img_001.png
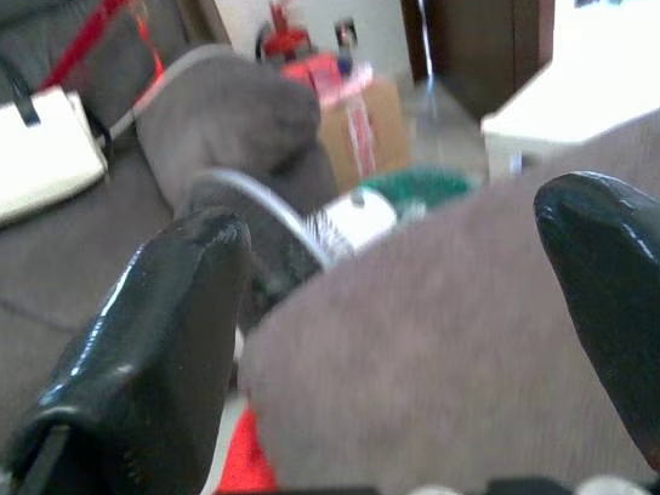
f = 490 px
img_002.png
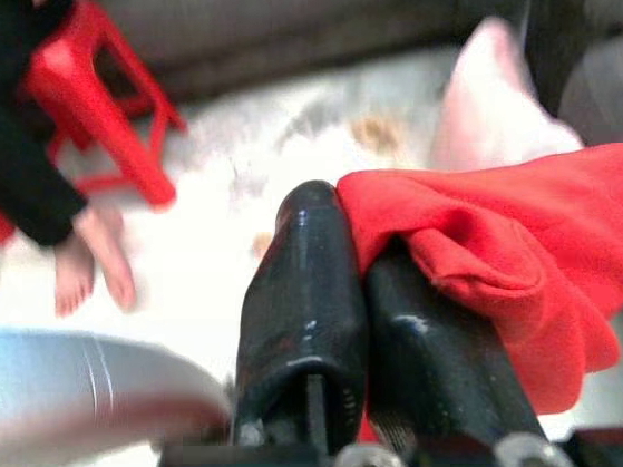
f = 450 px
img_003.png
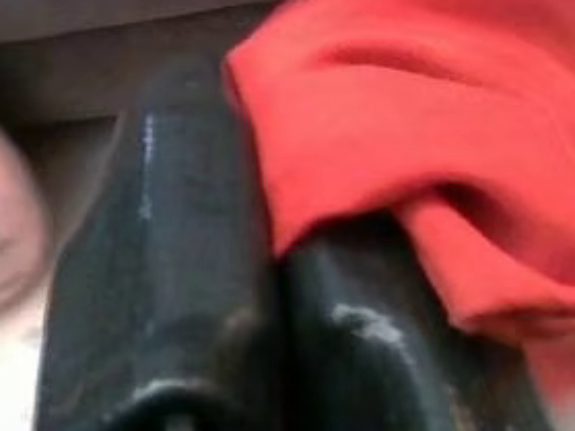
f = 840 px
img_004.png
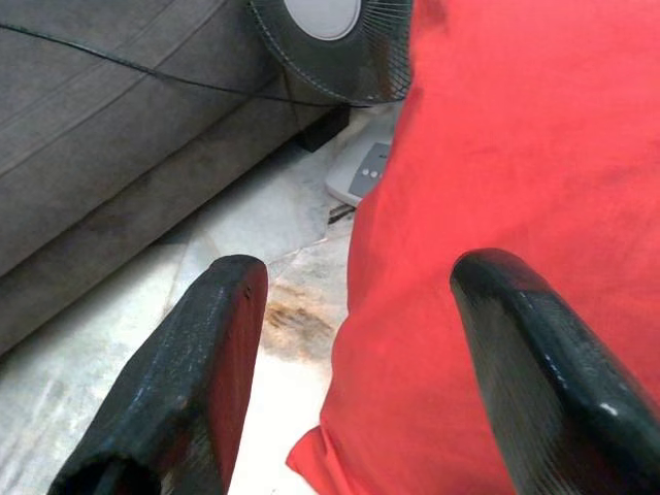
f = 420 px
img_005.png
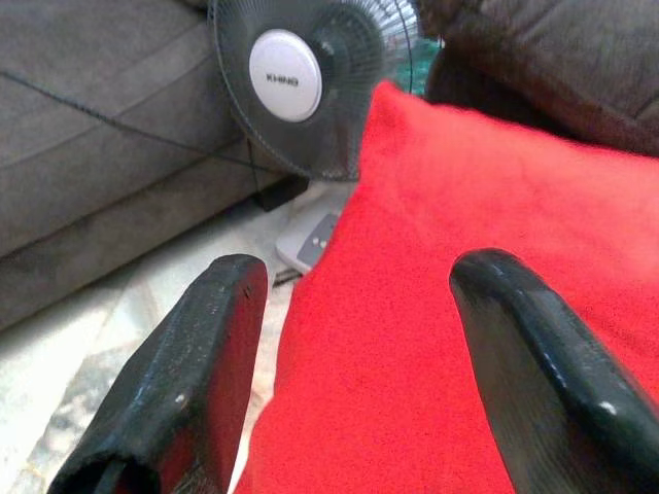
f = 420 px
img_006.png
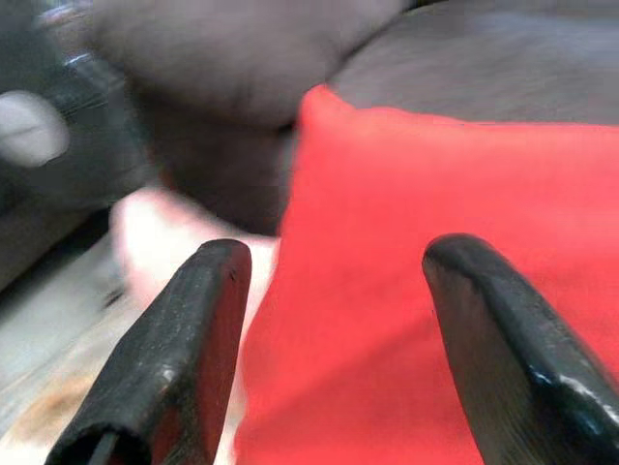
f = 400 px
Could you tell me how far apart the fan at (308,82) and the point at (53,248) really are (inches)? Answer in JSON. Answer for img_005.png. {"answer_in": 18.4}
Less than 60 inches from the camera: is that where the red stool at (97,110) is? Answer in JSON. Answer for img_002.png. {"answer": true}
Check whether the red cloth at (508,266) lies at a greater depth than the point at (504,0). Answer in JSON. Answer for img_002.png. {"answer": false}
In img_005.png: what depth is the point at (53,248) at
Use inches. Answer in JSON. {"answer_in": 24.9}
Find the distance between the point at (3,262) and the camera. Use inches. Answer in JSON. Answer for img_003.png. {"answer_in": 29.1}
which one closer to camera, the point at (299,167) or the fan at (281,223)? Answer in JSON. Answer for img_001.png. {"answer": "fan at (281,223)"}
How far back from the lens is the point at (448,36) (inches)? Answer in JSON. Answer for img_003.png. {"answer_in": 3.6}
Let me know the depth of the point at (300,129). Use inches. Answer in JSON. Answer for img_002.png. {"answer_in": 42.9}
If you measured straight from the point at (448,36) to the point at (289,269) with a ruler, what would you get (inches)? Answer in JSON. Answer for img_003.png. {"answer_in": 1.6}
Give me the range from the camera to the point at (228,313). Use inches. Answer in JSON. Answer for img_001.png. {"answer_in": 3.3}
